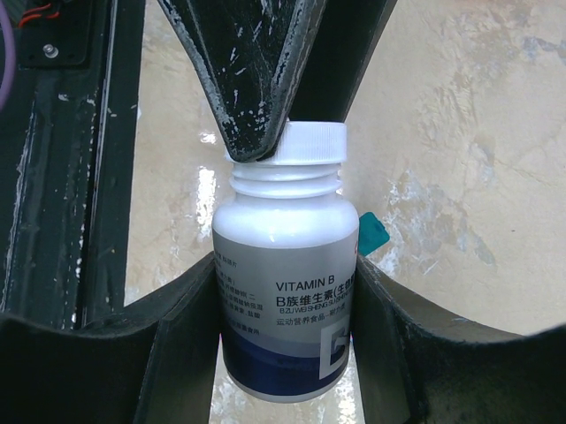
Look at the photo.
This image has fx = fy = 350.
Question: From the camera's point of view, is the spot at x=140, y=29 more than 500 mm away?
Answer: no

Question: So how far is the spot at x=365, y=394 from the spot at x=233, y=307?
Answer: 51 mm

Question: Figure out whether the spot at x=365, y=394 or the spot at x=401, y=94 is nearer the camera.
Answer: the spot at x=365, y=394

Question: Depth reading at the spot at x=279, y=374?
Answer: 112 mm

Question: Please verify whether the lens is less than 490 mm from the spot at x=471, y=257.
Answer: yes

